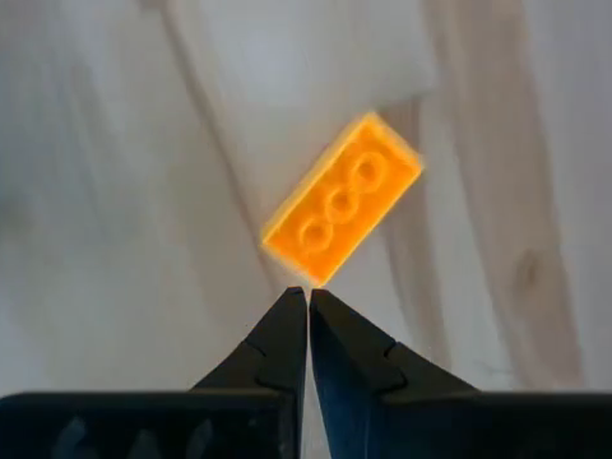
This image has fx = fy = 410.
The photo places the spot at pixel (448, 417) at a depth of 0.040 m.
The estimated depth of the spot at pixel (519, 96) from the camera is 0.194 m.
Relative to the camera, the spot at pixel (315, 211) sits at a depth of 0.158 m.
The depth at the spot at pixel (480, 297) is 0.213 m.
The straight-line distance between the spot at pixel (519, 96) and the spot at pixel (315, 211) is 0.112 m.
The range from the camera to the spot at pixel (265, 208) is 0.182 m.
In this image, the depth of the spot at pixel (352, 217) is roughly 0.162 m.
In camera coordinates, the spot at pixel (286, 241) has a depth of 0.160 m.
